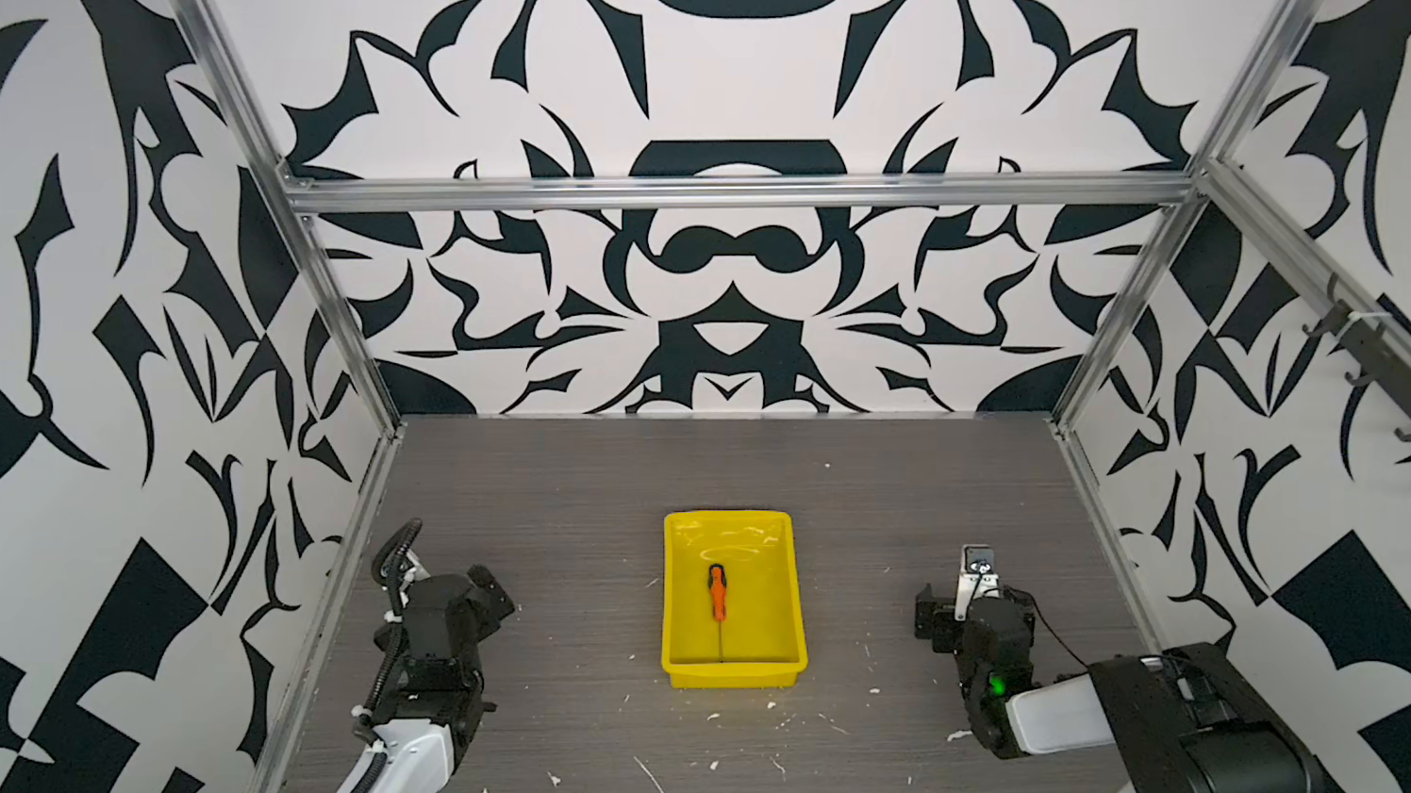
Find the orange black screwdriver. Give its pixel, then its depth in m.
(717, 576), 1.001 m
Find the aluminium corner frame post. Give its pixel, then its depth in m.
(229, 66), 0.824 m
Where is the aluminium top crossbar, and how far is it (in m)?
(475, 192), 0.955 m
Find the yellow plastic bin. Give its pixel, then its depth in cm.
(762, 647), 96.7 cm
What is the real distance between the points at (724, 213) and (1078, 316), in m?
0.586
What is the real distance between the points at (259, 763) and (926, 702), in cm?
85.5
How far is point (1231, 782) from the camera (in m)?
0.460
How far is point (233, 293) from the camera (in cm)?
87.8
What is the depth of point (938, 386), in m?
1.242
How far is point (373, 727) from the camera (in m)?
0.592
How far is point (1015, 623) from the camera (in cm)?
73.5
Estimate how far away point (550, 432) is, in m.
1.237
